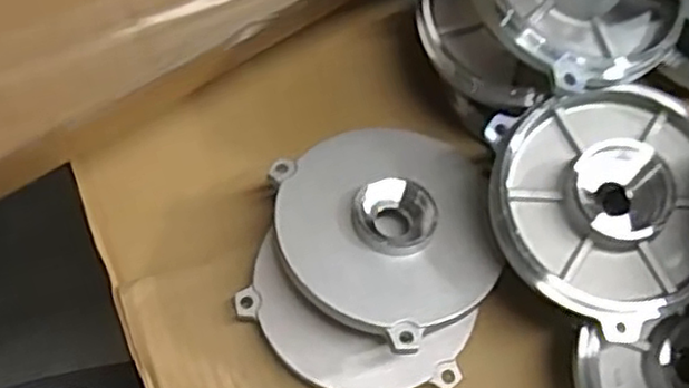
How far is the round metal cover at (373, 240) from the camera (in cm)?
38.5
